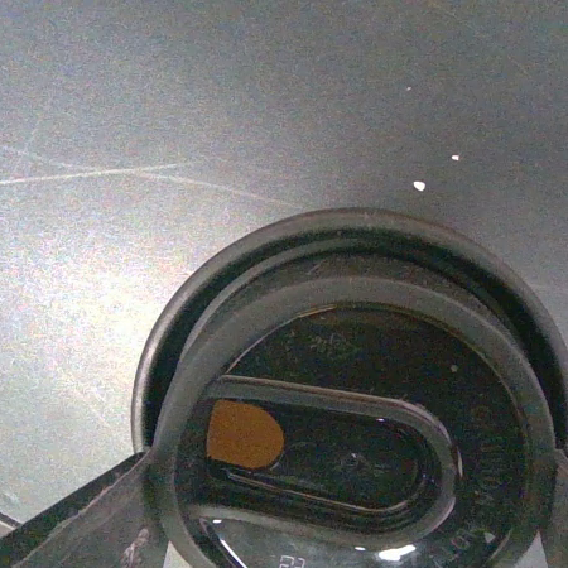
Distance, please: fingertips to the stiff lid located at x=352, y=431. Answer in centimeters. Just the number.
1.2
